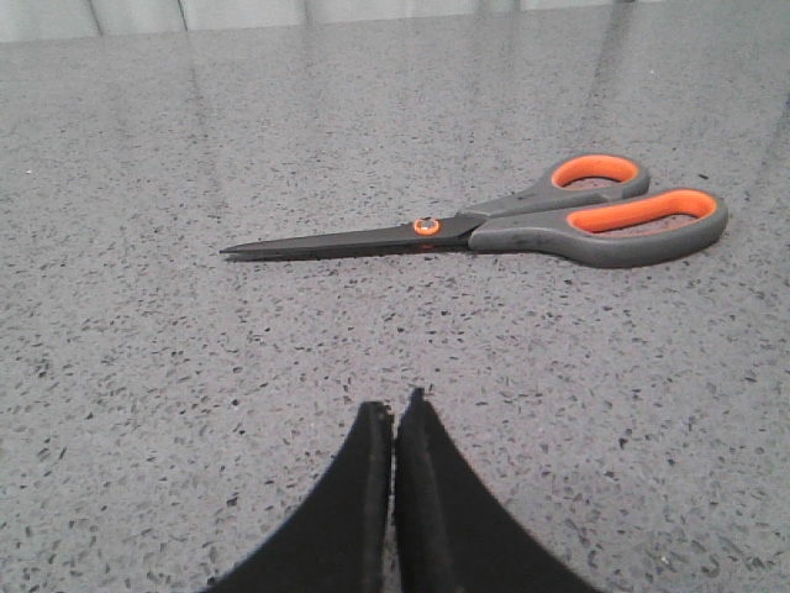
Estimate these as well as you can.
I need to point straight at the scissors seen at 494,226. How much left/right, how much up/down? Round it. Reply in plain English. Go 0.04 metres to the right and 0.00 metres up.
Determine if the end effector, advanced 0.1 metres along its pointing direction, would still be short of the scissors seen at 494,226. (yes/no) yes
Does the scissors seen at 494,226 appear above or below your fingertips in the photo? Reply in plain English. The scissors seen at 494,226 appears above the fingertips in the photo.
